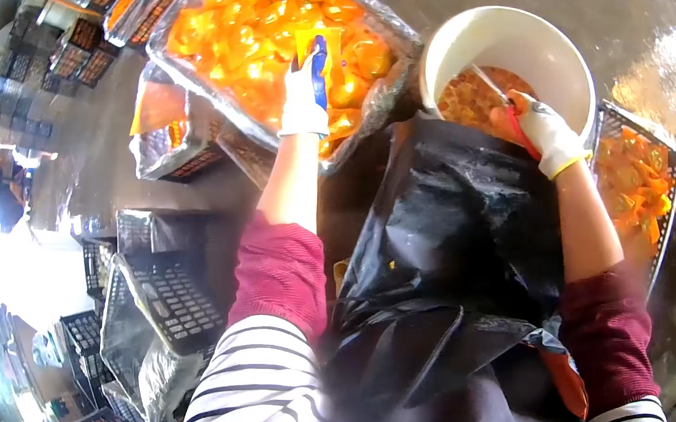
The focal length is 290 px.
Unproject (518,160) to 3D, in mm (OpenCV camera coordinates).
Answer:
(228, -62, 316)

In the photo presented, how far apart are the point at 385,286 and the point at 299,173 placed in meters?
0.18

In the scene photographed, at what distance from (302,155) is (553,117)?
1.101ft

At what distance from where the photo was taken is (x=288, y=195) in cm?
34.6

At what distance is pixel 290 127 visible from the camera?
1.224ft

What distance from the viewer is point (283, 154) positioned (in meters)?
0.36

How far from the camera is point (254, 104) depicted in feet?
1.63

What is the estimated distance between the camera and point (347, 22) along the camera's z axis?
48.8 centimetres

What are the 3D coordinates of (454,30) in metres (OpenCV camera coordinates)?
(0.201, -0.327, 0.422)

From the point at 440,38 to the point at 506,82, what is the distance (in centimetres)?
26.0

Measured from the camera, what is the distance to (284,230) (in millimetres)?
307

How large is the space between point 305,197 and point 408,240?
5.53 inches

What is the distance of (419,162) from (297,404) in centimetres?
28.4

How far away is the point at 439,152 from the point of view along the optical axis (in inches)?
13.09

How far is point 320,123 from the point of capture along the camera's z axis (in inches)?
15.33

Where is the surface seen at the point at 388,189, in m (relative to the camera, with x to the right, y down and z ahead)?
(0.063, -0.027, 0.365)

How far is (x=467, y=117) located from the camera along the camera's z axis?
0.62 m
